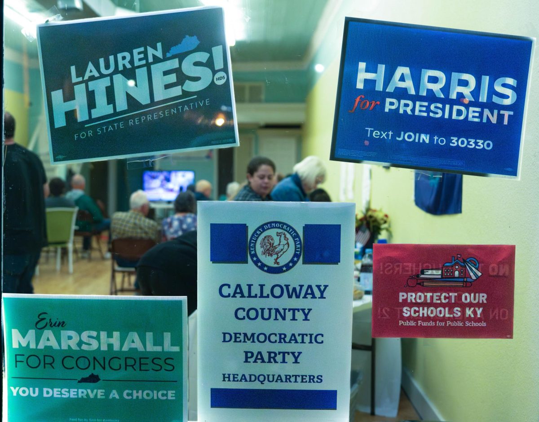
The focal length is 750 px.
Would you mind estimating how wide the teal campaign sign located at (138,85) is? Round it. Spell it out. sixty-three centimetres
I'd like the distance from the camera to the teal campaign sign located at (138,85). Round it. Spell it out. two hundred forty-nine centimetres
